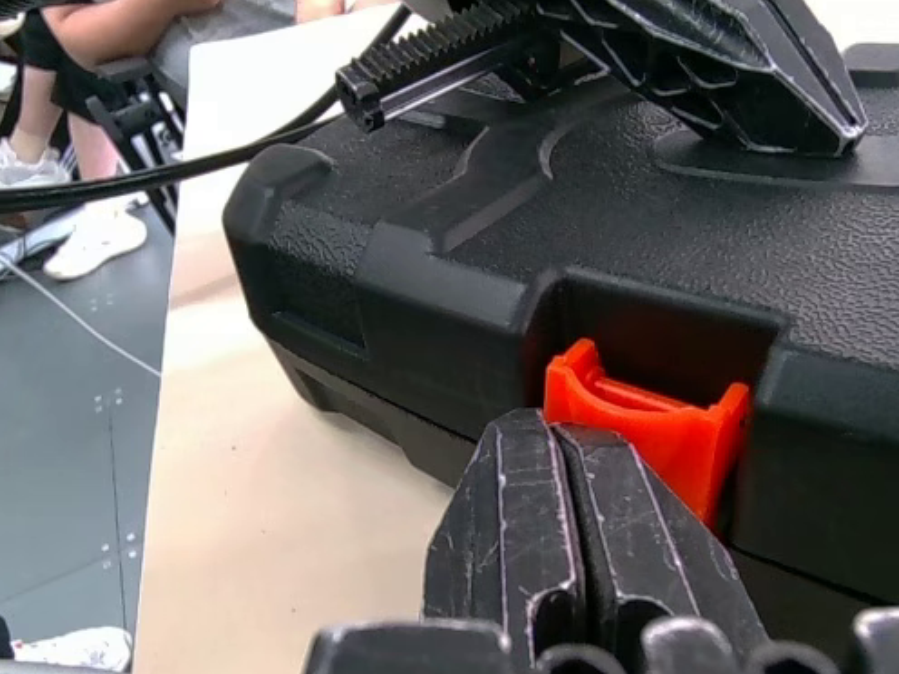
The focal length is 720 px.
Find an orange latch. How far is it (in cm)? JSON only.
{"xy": [644, 423], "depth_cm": 9.3}
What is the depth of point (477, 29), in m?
0.158
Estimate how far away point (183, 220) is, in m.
0.314
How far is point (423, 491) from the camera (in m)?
0.174
